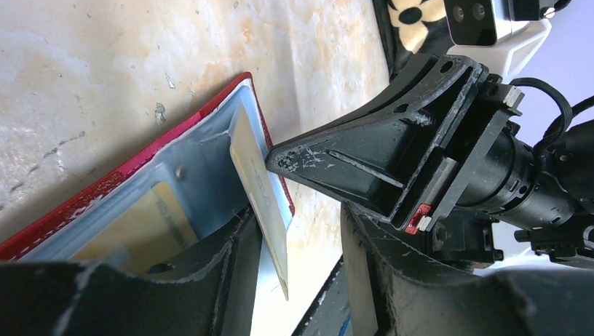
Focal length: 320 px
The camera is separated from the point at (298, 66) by 24.5cm.
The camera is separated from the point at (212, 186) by 14.6cm.
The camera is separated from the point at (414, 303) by 5.1cm.
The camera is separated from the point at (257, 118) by 17.6cm.
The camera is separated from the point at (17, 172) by 8.4cm.
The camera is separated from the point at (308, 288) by 25.5cm.
